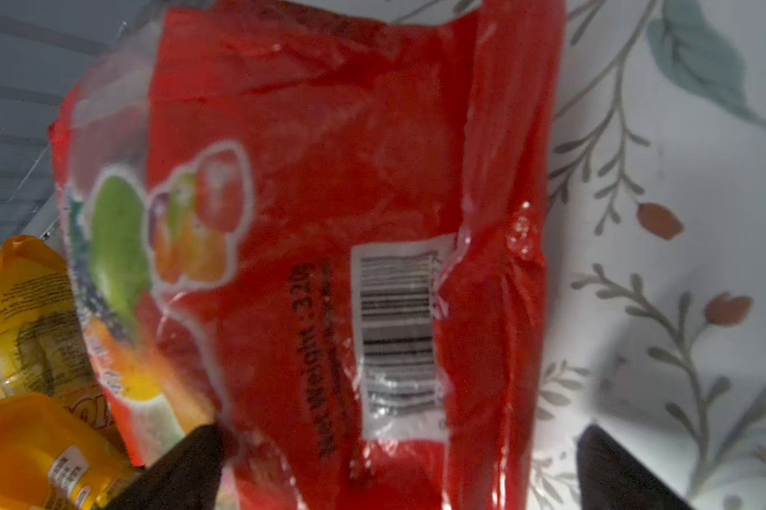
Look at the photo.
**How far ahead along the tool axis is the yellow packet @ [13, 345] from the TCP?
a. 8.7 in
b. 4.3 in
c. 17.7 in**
b. 4.3 in

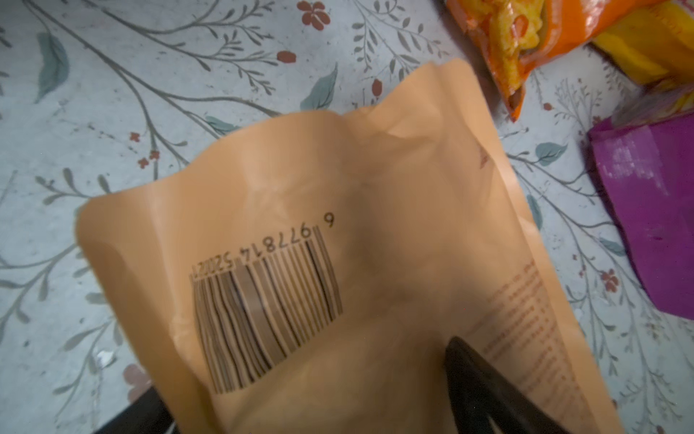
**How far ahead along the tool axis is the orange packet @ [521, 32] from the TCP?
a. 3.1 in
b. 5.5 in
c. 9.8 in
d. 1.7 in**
a. 3.1 in

